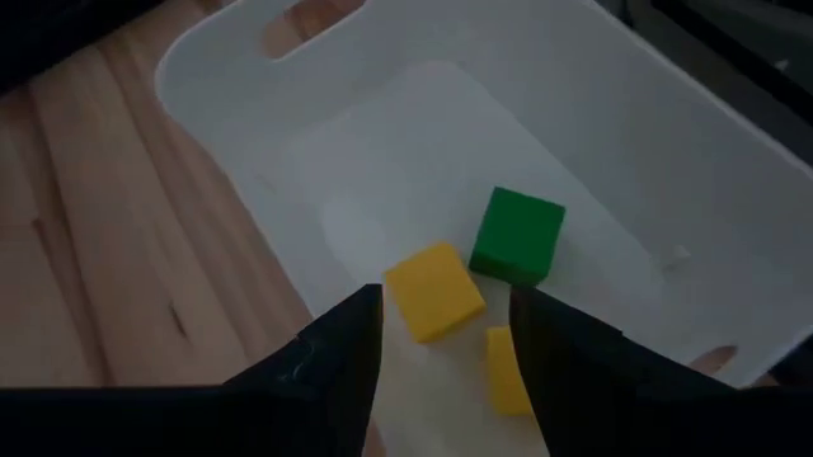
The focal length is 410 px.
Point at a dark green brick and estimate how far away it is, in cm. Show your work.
Location: (517, 235)
Endpoints: (481, 227), (554, 249)
Apparent span = sqrt((554 - 481)**2 + (249 - 227)**2) = 76 px
Real span ~ 2.9 cm
Distance from the camera = focal length * real span / apparent span = 410 * 2.9 / 76 = 15.6 cm
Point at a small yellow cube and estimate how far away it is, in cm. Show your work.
Location: (430, 284)
Endpoints: (414, 256), (453, 327)
Apparent span = sqrt((453 - 414)**2 + (327 - 256)**2) = 81 px
Real span ~ 3.2 cm
Distance from the camera = focal length * real span / apparent span = 410 * 3.2 / 81 = 16.2 cm
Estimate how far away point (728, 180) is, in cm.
12.9
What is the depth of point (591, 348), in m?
0.070
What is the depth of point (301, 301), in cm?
20.1
